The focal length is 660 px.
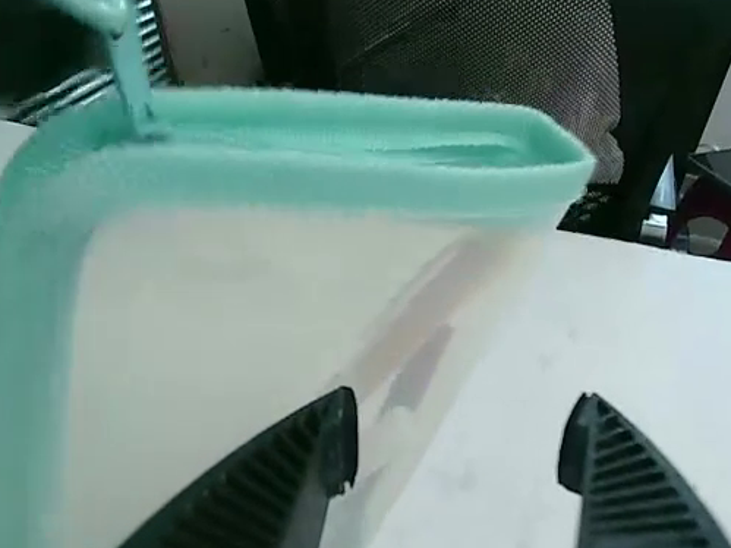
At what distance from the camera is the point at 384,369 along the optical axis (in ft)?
1.27

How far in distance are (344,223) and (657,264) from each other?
0.24 m

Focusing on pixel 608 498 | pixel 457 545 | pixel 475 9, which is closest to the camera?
pixel 608 498

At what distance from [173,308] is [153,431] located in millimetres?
99

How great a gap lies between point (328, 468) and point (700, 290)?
423 millimetres

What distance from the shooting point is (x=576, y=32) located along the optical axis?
22.34 inches

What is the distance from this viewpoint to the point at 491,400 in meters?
0.37

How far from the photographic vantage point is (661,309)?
0.44 meters

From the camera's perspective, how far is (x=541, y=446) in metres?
0.34

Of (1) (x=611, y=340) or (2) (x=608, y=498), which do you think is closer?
(2) (x=608, y=498)

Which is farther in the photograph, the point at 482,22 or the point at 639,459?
the point at 482,22

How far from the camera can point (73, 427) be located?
13.76 inches

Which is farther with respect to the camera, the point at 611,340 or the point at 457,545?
the point at 611,340

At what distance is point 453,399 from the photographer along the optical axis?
370 millimetres

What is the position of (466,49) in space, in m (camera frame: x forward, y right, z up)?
(0.604, 0.092, 0.203)

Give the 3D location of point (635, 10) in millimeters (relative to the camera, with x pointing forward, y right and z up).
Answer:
(536, 219, 213)

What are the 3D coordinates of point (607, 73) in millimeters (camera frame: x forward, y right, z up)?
(585, 215, 177)

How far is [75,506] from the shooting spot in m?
0.31

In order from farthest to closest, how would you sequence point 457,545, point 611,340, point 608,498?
point 611,340 > point 457,545 > point 608,498

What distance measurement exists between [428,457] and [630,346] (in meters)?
0.16

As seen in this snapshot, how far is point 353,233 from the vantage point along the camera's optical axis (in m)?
0.50

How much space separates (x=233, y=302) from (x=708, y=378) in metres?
0.30

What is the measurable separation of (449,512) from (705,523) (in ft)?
0.78
